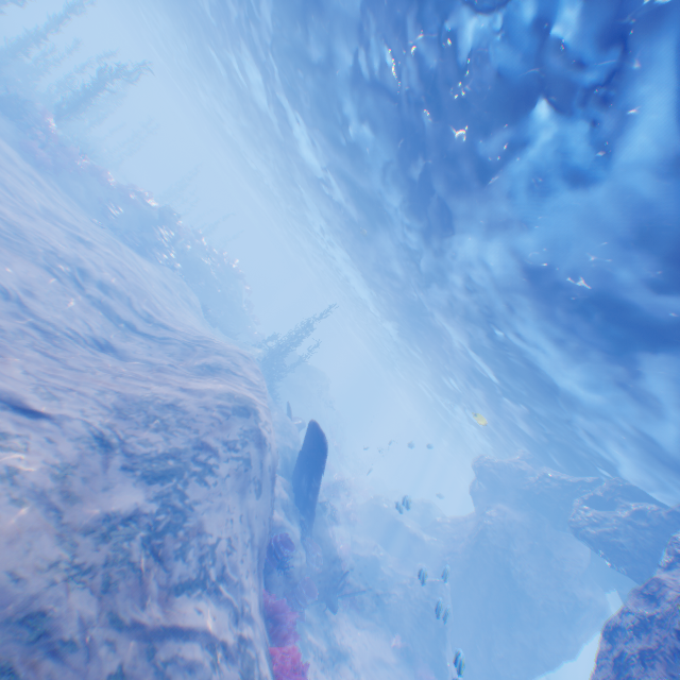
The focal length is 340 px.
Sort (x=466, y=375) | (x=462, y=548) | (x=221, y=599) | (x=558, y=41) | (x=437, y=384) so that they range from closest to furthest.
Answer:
(x=221, y=599), (x=558, y=41), (x=462, y=548), (x=466, y=375), (x=437, y=384)

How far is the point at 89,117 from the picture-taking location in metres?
33.1

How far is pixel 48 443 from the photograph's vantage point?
5262 mm

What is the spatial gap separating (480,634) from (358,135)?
2612cm

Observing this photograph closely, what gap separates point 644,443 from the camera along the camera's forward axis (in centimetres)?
1202

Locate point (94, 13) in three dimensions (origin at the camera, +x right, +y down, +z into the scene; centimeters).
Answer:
(-5684, -7549, 7856)

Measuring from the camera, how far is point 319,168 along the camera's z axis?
21.3 meters

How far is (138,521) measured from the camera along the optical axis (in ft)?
17.5

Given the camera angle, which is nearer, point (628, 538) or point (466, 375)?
point (628, 538)

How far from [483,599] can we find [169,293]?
975 inches

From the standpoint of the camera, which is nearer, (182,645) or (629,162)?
(182,645)

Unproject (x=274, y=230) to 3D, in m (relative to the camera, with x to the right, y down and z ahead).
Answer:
(-11.63, -19.58, 60.53)

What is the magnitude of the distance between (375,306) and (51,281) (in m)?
26.1

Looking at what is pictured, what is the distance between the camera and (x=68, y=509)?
470 centimetres

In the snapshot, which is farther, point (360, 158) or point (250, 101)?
point (250, 101)

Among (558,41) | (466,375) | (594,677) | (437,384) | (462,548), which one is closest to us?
(558,41)

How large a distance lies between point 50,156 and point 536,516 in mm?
33539

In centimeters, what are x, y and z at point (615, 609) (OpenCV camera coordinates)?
(2587, 2528, 3191)

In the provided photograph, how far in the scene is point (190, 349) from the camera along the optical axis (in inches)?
505

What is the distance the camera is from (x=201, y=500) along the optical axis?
254 inches

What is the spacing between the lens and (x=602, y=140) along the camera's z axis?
22.3ft

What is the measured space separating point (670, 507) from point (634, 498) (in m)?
2.22

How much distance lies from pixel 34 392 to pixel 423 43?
11.8 metres
